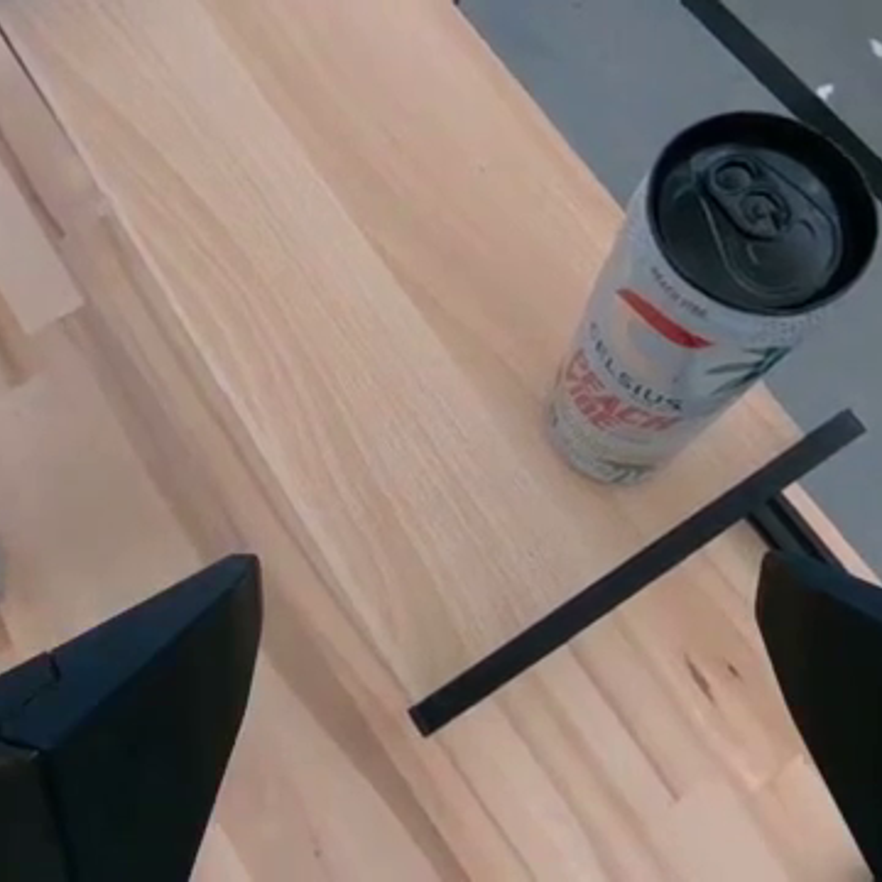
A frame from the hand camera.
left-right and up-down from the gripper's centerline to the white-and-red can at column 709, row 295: 0.05 m to the right, 0.02 m up
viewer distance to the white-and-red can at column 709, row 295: 0.18 m
